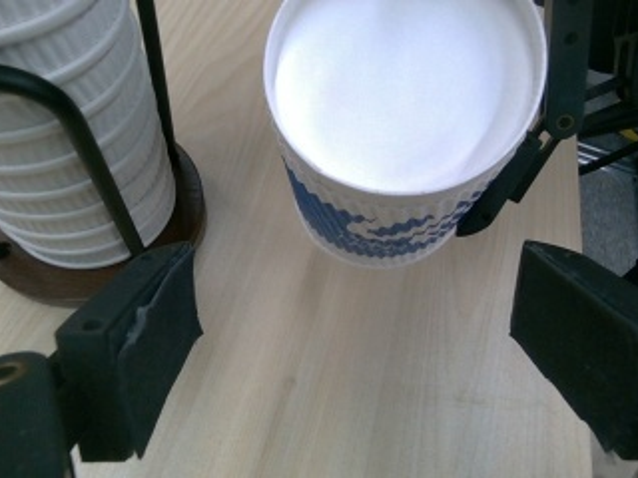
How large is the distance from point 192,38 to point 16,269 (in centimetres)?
19.4

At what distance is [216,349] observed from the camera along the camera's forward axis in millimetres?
201

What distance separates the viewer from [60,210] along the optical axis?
0.154 metres

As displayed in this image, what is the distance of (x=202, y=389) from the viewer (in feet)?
0.628

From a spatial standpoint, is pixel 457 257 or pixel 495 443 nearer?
pixel 495 443

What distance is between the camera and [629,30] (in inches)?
4.81

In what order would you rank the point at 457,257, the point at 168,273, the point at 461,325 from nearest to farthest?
the point at 168,273, the point at 461,325, the point at 457,257

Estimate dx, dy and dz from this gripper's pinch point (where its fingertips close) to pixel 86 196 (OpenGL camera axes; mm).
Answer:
(-92, 23, -40)

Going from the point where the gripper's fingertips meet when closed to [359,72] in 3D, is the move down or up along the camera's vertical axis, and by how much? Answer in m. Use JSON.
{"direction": "up", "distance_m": 0.043}

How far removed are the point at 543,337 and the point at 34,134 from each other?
0.137 meters

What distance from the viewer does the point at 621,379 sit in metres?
0.063

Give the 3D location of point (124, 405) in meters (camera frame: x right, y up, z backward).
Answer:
(-0.031, -0.026, -0.068)

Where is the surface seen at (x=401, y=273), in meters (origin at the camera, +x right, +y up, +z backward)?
(0.045, -0.019, -0.237)

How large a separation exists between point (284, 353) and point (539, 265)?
147mm

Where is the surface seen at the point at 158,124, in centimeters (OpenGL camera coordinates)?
(-6.8, 4.8, -18.1)

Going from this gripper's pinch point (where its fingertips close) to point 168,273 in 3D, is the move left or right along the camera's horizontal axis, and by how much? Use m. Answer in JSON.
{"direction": "left", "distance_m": 0.038}

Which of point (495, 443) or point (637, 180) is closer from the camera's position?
point (495, 443)

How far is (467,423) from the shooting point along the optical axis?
0.204 m

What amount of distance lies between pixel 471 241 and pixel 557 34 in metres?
0.151

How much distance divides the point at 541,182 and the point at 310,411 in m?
0.215

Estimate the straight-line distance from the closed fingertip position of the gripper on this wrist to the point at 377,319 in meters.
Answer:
0.116

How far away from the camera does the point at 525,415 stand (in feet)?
0.690

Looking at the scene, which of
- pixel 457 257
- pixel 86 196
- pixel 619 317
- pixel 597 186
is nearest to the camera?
pixel 619 317

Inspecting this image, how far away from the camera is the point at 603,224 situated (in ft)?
3.607

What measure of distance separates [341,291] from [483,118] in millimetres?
144

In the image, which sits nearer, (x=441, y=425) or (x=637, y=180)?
(x=441, y=425)

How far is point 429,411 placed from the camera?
0.204 m
